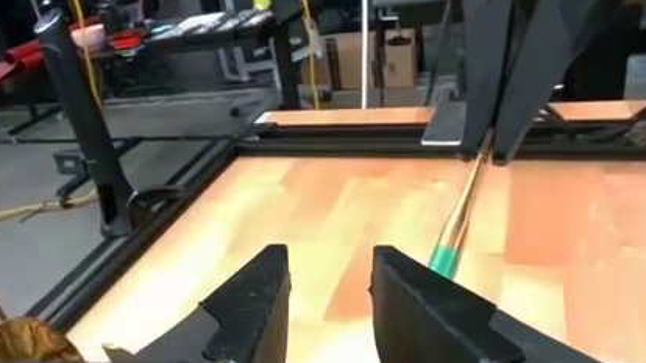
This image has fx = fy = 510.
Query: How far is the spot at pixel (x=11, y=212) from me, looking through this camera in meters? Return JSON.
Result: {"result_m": 2.81}
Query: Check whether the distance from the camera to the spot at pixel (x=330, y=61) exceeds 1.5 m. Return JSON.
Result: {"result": true}
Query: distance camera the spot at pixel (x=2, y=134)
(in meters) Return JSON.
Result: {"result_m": 3.95}
